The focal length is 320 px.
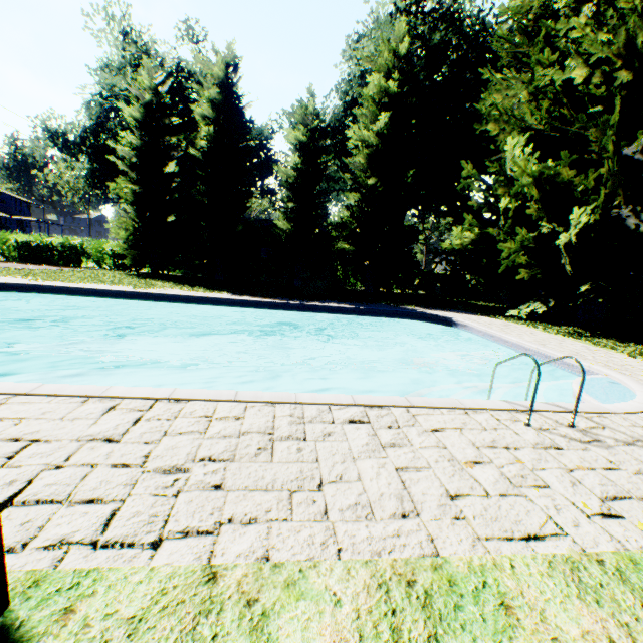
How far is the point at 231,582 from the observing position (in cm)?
197

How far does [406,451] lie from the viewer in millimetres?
3531

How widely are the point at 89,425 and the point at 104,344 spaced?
12191 millimetres

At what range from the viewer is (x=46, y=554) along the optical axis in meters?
2.03

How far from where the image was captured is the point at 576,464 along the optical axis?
3.58 meters

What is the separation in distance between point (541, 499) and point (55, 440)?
4662 mm

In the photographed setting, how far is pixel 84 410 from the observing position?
3775 millimetres

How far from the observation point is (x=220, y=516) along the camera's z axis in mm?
2436

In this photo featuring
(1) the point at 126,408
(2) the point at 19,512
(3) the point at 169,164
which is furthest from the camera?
(3) the point at 169,164

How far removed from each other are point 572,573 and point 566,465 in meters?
1.62

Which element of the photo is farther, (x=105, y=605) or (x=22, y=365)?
(x=22, y=365)

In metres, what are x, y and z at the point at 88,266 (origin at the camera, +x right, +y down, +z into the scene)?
(-17.28, -4.07, 23.89)

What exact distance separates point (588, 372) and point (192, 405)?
917 cm

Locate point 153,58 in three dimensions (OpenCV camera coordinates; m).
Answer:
(-15.65, -24.44, 29.91)

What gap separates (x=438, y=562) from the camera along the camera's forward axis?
7.32 ft

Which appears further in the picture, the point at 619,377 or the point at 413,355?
the point at 413,355

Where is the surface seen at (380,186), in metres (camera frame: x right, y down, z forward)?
(3.95, -9.08, 21.61)

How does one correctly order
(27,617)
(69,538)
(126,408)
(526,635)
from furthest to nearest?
1. (126,408)
2. (69,538)
3. (526,635)
4. (27,617)

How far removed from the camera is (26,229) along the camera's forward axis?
62.0 m

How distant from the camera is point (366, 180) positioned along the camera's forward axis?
20234 mm

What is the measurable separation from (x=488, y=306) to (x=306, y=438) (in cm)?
1966

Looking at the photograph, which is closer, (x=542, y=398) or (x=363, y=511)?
(x=363, y=511)

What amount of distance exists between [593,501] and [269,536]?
298cm
